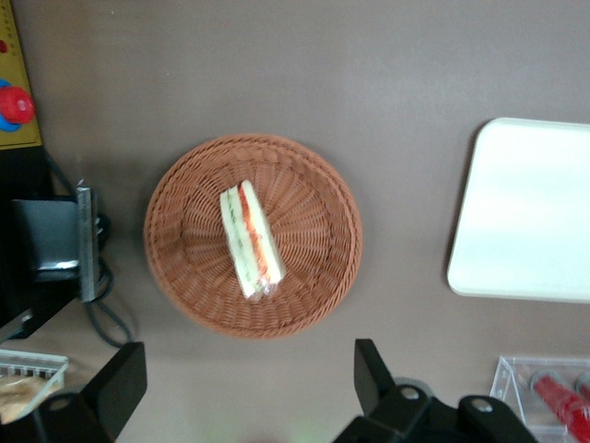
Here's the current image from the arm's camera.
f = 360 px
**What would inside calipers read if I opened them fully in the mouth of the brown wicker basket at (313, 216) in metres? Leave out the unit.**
0.273

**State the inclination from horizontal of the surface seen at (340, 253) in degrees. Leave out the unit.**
61

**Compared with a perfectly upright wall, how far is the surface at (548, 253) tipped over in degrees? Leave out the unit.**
90

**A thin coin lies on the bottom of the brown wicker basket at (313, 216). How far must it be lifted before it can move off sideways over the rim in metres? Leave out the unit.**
0.043

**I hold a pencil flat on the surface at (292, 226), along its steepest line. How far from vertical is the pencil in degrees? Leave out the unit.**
88

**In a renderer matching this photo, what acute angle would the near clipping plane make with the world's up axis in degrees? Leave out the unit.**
74

